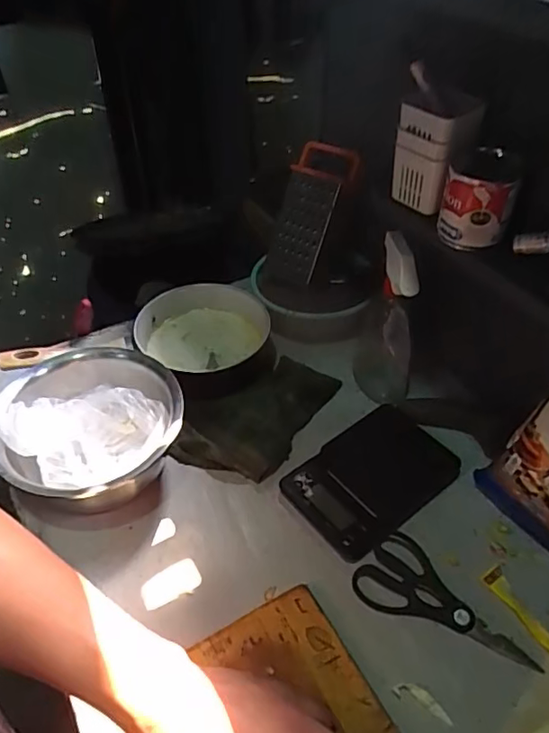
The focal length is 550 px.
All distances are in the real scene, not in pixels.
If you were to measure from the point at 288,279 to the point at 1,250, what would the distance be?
1201 millimetres

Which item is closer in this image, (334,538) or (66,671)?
(66,671)

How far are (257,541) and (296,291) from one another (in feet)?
1.349

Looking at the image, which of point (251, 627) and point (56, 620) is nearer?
point (56, 620)

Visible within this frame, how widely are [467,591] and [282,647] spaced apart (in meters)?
0.208

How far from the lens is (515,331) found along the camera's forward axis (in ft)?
2.110

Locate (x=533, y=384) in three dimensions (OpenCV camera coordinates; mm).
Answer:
(310, 21, 659)

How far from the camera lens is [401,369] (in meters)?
0.772

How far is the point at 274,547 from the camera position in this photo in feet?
2.040

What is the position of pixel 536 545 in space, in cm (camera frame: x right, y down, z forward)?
(29.9, 20.4, 62.7)

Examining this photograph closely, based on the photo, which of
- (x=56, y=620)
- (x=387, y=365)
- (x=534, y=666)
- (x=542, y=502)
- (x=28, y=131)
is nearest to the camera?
(x=56, y=620)

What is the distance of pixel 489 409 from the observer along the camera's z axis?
0.713 meters

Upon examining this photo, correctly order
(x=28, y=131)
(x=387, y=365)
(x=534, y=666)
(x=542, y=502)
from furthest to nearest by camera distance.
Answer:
(x=28, y=131), (x=387, y=365), (x=542, y=502), (x=534, y=666)

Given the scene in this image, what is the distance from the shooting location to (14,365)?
0.708 meters

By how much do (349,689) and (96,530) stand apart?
32.5cm

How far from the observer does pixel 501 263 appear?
604 millimetres

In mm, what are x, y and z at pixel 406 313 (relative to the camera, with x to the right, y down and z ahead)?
(175, -70, 728)

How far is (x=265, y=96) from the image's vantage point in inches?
75.97

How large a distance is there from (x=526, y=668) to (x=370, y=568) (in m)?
0.172

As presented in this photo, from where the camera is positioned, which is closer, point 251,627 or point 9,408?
point 251,627

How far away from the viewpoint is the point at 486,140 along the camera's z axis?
1.946 ft

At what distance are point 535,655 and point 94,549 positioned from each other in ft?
1.557

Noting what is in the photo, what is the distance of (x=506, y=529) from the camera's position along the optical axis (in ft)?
2.096
